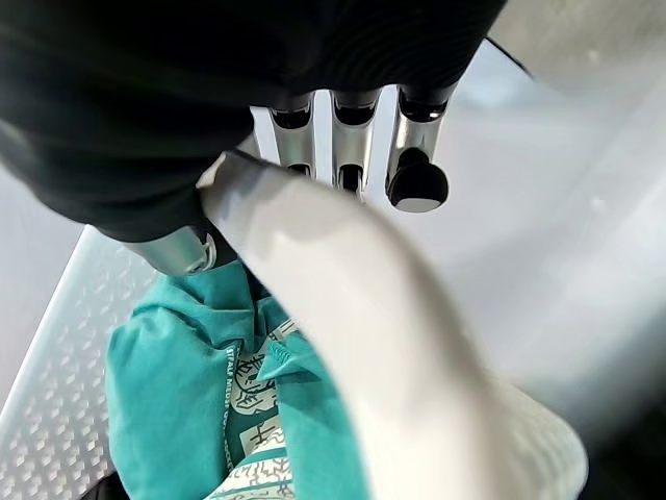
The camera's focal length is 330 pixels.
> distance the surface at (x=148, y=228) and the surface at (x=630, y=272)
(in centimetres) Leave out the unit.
23.7
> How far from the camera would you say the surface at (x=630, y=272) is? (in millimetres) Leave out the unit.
181
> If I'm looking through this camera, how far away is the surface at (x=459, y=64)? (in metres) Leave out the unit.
0.075
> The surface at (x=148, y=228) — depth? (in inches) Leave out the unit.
2.9
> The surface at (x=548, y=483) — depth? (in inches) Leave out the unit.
3.4
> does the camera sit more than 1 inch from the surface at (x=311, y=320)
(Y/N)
Y.
